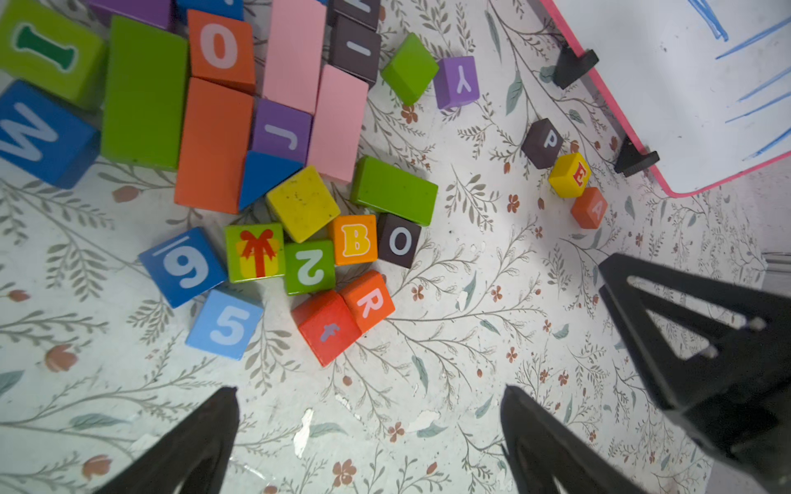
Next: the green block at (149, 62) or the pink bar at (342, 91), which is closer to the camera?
green block
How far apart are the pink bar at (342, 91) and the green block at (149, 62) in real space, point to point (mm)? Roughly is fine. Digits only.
94
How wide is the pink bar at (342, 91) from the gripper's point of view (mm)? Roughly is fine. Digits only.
29
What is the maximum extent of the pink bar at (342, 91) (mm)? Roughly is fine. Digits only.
62
